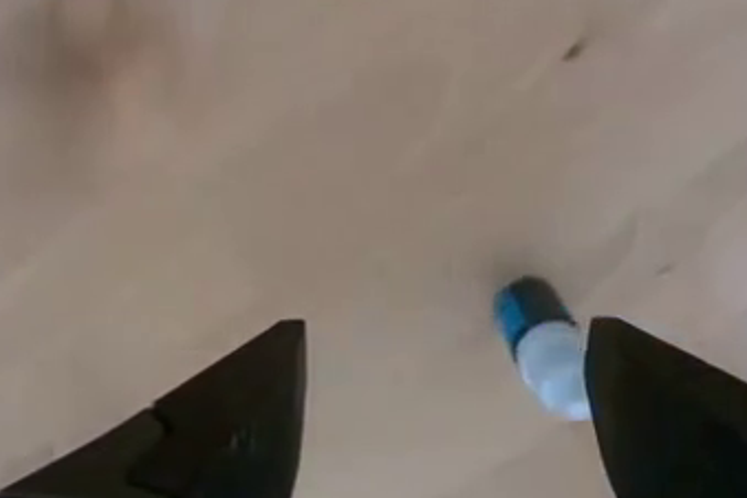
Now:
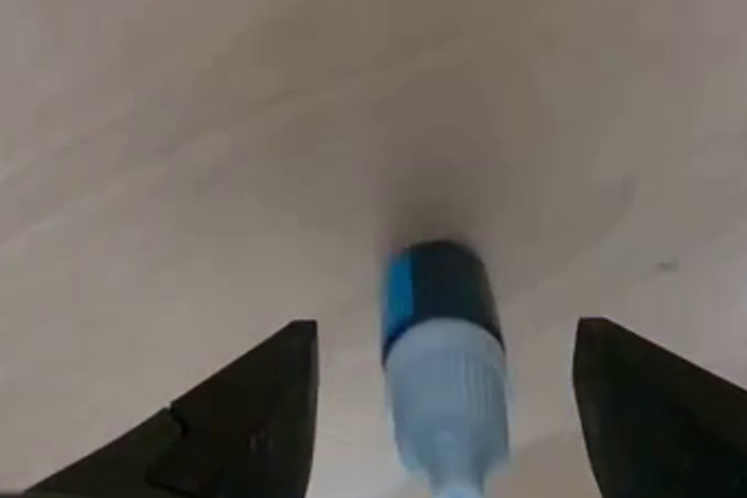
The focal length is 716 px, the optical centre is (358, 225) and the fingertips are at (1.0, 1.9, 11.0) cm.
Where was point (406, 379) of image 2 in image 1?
[532, 364]
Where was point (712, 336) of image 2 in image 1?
[701, 307]
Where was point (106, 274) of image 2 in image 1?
[319, 337]
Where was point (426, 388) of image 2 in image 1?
[546, 367]
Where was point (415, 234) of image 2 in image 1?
[508, 277]
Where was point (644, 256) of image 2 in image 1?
[649, 266]
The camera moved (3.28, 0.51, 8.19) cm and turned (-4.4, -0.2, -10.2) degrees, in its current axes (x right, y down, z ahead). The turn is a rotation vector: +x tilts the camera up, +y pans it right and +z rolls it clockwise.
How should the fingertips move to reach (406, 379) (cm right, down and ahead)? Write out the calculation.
Match in image 1: (532, 364)
Lens distortion: small
Without the rotation = (532, 364) rotated by (4.4, 0.2, 10.2) degrees = (510, 336)
Parallax in x = 510 - 406 = 104 px
Pixels from centre = 510 - 358 = 152 px
Depth = (focal length * move right - pixels from centre * move ahead) / parallax = (716 * 3.28 - 152 * 8.19) / 104 = (2348.48 - 1244.88) / 104 = 1103.6 / 104 = 10.6 cm
Right of the camera = (x - centre x) * depth / focal length = (406 - 358) * 10.6 / 716 = 0.7 cm
Down from the camera = (y - centre y) * depth / focal length = (379 - 225) * 10.6 / 716 = 2.3 cm
From the fingertips = (right, down, depth) - fingertips = (0.7, 2.3, 10.6) - (1.0, 1.9, 11.0) = (-0.3, 0.4, -0.4) cm
Would closing now pinch that exact spot? yes
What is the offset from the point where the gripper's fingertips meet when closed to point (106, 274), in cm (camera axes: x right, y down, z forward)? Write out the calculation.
Match in image 1: (319, 337)
Lens distortion: small
Without the rotation = (319, 337) rotated by (4.4, 0.2, 10.2) degrees = (308, 273)
Parallax in x = 308 - 106 = 202 px
Pixels from centre = 308 - 358 = -50 px
Depth = (focal length * move right - pixels from centre * move ahead) / parallax = (716 * 3.28 - (-50) * 8.19) / 202 = (2348.48 - (-409.5)) / 202 = 2757.98 / 202 = 13.7 cm
Right of the camera = (x - centre x) * depth / focal length = (106 - 358) * 13.7 / 716 = -4.8 cm
Down from the camera = (y - centre y) * depth / focal length = (274 - 225) * 13.7 / 716 = 0.9 cm
From the fingertips = (right, down, depth) - fingertips = (-4.8, 0.9, 13.7) - (1.0, 1.9, 11.0) = (-5.8, -1.0, 2.7) cm
Would closing now pinch that exact spot? no
